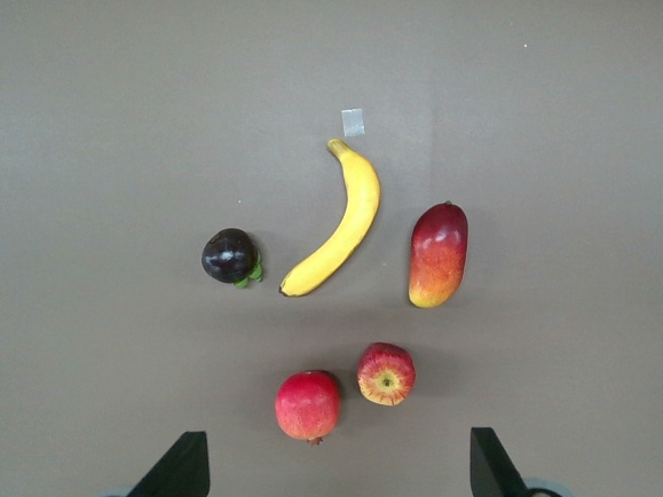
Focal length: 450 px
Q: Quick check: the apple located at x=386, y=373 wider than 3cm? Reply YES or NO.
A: YES
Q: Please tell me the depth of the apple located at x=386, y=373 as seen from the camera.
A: Its depth is about 49.3cm.
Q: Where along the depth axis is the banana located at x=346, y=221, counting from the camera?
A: 50.4cm.
